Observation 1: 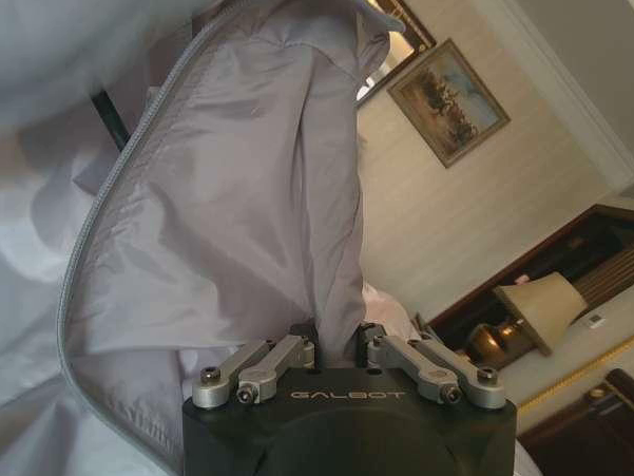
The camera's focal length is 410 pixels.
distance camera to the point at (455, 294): 11.8 ft
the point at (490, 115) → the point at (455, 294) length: 5.0 ft
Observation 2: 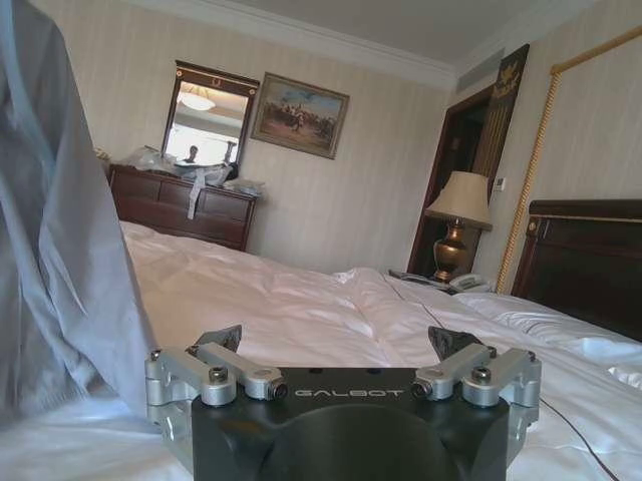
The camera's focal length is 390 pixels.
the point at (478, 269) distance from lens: 8.6 ft
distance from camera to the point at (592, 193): 5.9 ft
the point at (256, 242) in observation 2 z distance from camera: 12.4 ft
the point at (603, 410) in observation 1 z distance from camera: 5.5 ft
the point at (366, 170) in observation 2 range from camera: 12.5 ft
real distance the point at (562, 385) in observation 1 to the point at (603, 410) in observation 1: 1.1 ft
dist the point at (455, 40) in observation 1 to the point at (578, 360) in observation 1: 8.1 ft
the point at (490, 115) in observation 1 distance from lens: 10.9 ft
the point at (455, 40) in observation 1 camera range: 10.6 ft
